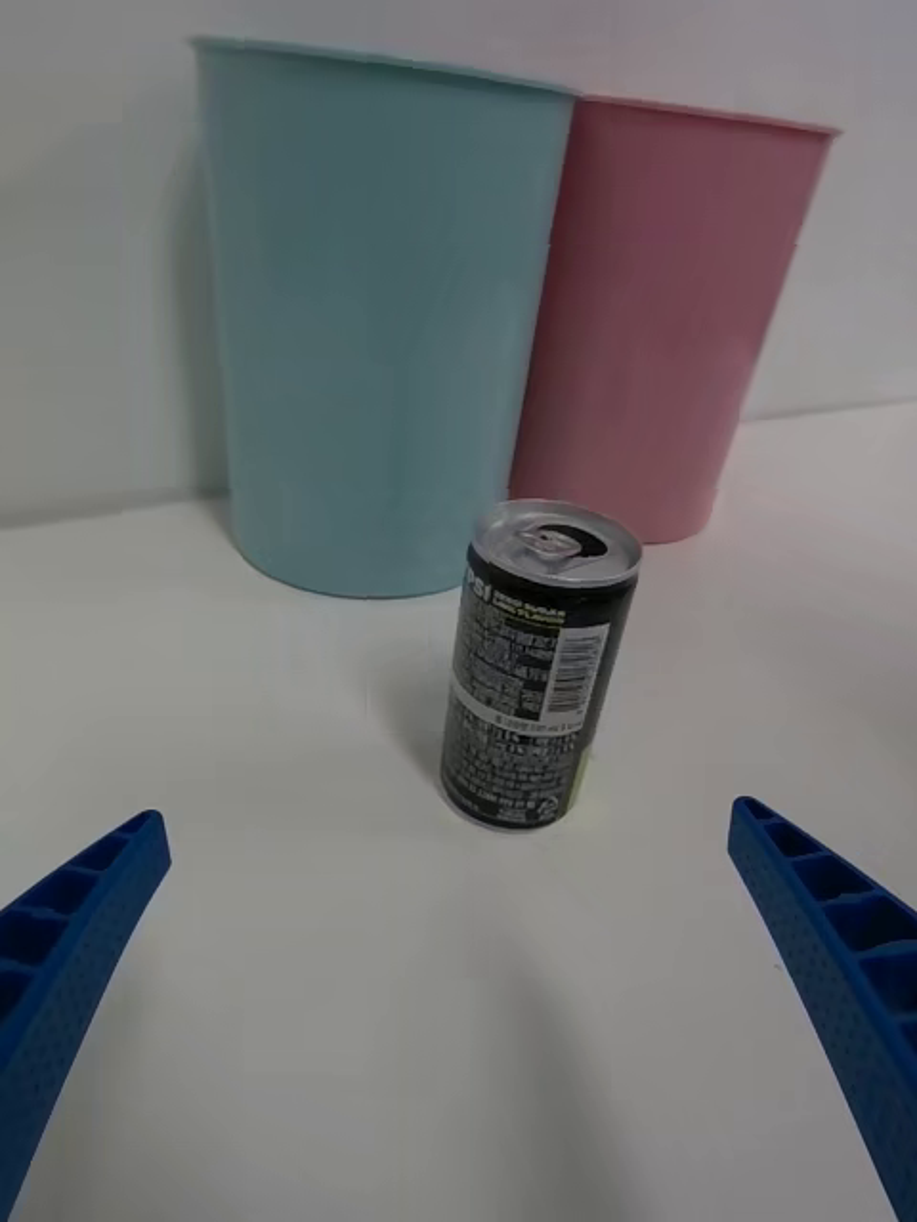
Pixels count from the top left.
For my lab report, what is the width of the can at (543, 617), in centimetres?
4.9 centimetres
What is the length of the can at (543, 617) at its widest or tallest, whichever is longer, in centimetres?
11.2 centimetres
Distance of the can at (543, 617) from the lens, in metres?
0.212 metres
